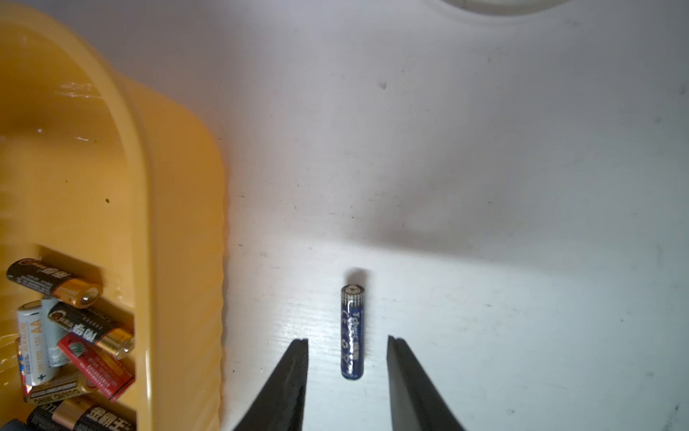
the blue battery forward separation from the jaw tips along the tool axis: 2.7 cm
